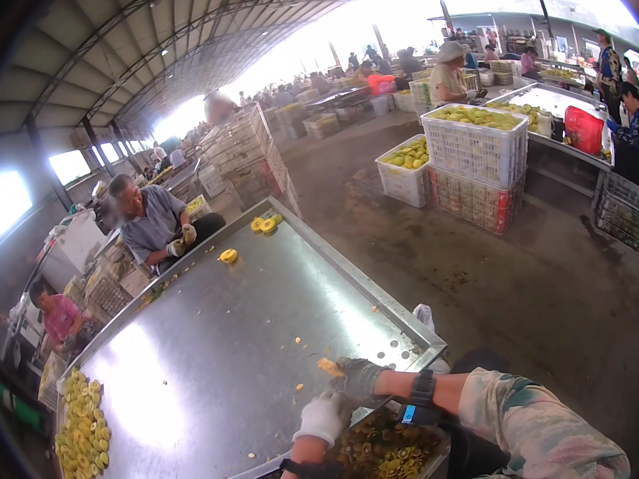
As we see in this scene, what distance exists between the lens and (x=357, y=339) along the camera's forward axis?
54.7cm

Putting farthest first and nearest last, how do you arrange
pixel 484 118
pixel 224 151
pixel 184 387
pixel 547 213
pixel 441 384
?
1. pixel 224 151
2. pixel 547 213
3. pixel 484 118
4. pixel 184 387
5. pixel 441 384

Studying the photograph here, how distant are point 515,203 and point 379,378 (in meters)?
1.127

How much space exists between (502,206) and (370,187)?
2.945 ft

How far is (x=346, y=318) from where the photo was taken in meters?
0.604

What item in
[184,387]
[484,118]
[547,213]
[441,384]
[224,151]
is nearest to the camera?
[441,384]

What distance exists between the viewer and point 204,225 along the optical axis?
1284 millimetres

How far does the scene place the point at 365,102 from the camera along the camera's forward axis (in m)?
2.519

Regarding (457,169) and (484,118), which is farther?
(457,169)

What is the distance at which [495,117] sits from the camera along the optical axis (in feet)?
2.492

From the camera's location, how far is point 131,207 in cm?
102.3

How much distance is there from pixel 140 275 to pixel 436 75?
9.673 feet

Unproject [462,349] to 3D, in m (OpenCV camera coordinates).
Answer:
(0.500, 0.389, 0.696)

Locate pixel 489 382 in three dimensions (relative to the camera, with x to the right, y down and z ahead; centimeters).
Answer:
(25.2, 21.4, 25.4)

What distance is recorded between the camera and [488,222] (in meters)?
1.020

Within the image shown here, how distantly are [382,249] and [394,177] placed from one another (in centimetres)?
43.5

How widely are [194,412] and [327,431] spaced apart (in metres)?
0.449

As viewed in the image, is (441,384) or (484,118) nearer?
(441,384)

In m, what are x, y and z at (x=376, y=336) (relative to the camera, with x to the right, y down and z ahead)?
(0.132, 0.230, 0.535)

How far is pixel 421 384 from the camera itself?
31.4 cm

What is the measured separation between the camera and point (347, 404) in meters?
0.372

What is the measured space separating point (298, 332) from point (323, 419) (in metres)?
0.292

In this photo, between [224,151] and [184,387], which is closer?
[184,387]
